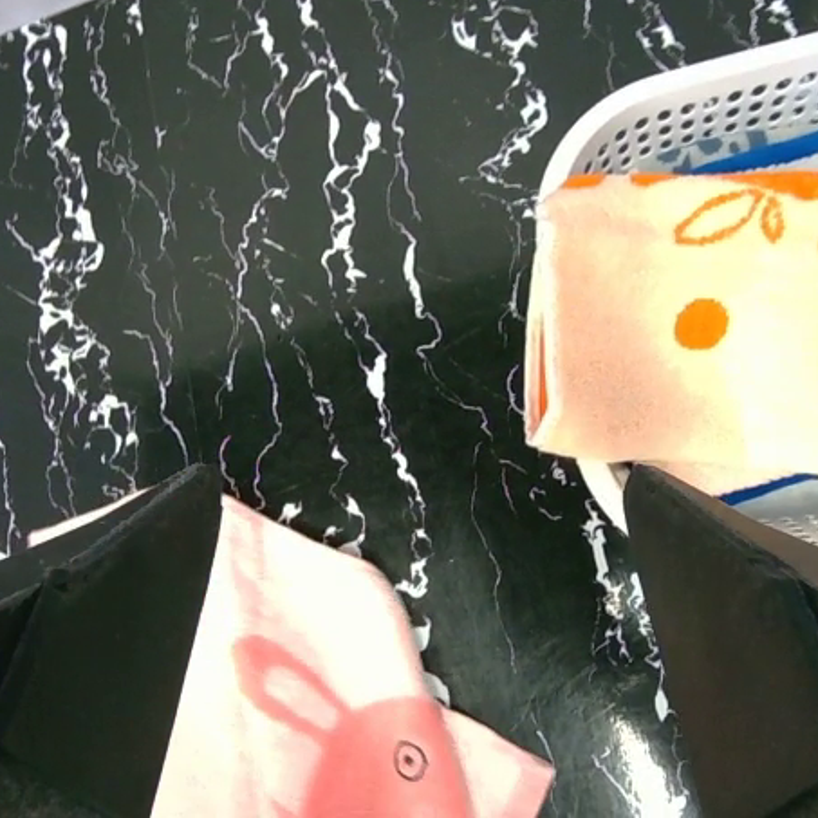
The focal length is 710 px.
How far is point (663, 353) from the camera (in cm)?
31.6
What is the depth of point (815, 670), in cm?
7.7
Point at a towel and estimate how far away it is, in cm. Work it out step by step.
Pixel: (761, 322)
Endpoints: (762, 172), (762, 472)
Size in pixels = 472 − 172 = 300 px
Real size ≈ 13.3 cm
Distance from the camera = focal length × real size / size in pixels = 710 × 13.3 / 300 = 31.5 cm
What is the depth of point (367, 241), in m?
0.456
